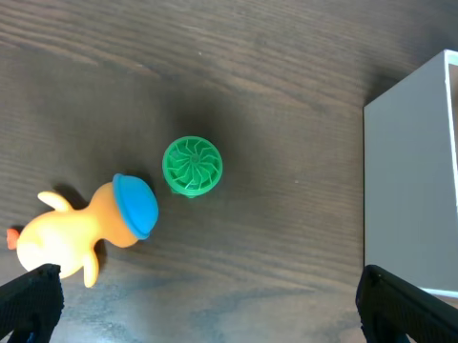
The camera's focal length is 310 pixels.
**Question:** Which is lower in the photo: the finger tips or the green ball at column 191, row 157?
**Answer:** The finger tips.

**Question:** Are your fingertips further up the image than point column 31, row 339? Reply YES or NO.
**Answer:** YES.

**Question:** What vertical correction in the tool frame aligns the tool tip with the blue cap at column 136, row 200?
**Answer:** Down: 4.9 centimetres.

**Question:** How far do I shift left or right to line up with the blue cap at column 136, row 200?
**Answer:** Left: 5.0 centimetres.

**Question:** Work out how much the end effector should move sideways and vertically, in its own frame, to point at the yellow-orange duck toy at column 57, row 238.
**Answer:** Left: 10.1 centimetres, down: 6.3 centimetres.

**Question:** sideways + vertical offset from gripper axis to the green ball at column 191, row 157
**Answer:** Left: 1.1 centimetres, down: 3.3 centimetres.

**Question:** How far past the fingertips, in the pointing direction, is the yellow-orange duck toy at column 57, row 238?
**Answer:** 10.0 centimetres.

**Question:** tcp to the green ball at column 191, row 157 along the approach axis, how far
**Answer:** 17.2 centimetres.

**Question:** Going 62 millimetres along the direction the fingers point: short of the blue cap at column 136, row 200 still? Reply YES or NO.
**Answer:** YES.

